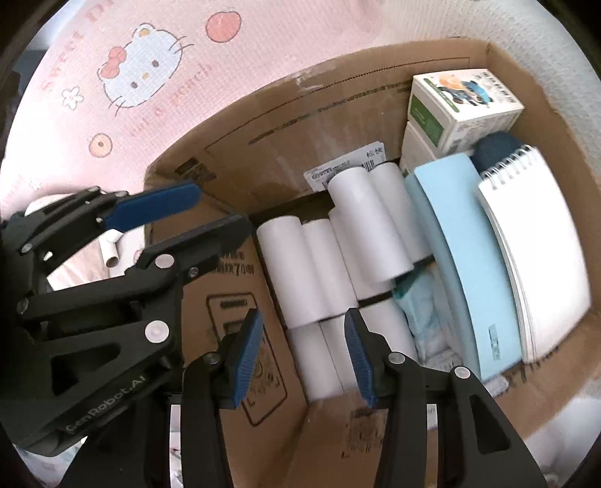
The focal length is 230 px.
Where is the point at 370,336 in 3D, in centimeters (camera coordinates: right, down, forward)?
(3.1, 3.7, 9.3)

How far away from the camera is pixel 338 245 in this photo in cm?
29.3

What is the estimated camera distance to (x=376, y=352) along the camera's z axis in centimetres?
8.3

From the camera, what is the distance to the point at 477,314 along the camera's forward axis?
0.13 m

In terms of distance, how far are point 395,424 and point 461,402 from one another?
27 millimetres

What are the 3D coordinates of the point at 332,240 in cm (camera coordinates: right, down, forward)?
(4.2, -1.4, 29.3)

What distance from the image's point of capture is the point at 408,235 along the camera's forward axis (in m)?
0.24

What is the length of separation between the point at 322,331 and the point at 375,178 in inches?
8.17

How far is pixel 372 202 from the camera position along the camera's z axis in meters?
0.24

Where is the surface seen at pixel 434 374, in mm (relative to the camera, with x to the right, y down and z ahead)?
(52, 48, 70)

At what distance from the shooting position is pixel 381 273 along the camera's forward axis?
0.775 ft

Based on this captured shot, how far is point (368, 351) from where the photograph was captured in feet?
0.27

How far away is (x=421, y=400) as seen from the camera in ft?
0.18

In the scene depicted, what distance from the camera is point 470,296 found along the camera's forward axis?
134mm
